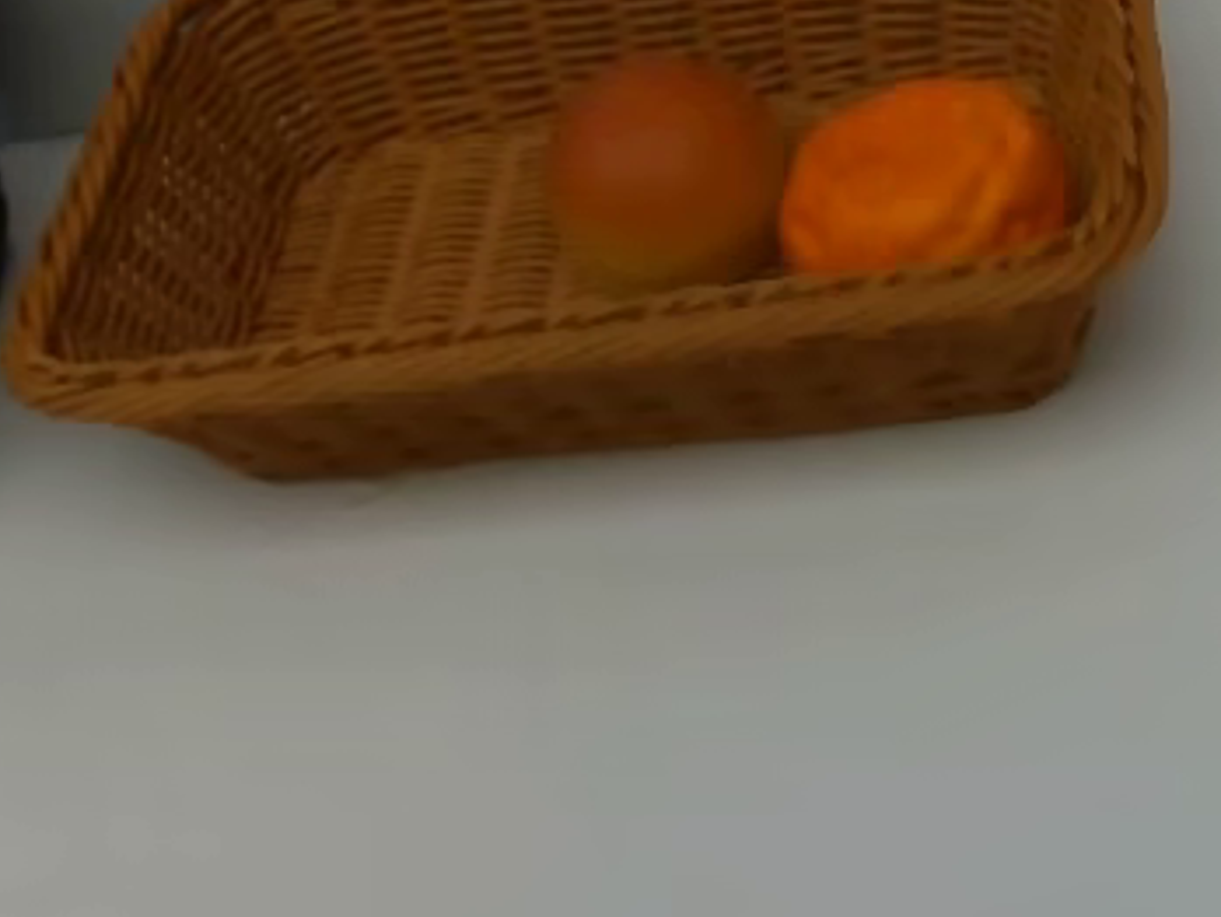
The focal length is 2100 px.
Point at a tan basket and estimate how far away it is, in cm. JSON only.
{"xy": [586, 379], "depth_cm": 51.3}
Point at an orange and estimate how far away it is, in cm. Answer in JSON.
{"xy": [928, 173], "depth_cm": 51.5}
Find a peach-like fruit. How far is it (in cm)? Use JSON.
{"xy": [659, 169], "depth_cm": 55.2}
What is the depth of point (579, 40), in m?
0.64
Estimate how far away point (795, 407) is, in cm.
53.3
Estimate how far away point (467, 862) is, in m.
0.47
